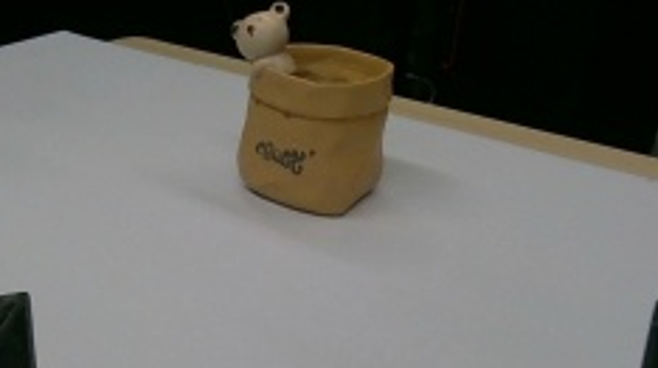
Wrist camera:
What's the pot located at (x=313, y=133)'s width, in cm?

7.5

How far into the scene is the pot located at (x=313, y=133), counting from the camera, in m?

0.320

